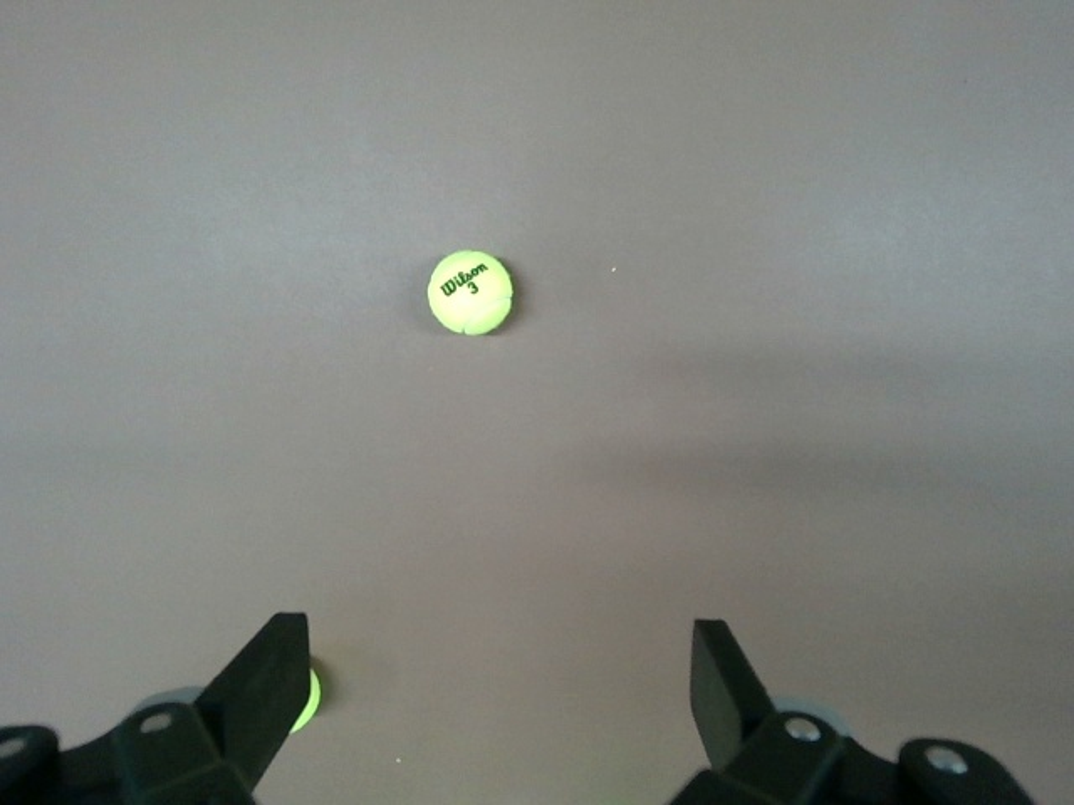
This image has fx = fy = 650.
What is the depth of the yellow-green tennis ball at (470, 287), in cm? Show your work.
True size ≈ 6.7 cm
Edge pixels: (470, 250), (470, 334)
Apparent size = 334 - 250 = 84 px
Depth = focal length · true size / apparent size = 650 · 6.7 / 84 = 51.8 cm
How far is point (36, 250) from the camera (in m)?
0.572
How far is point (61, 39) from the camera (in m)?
0.540
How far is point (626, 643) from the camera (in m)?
0.626
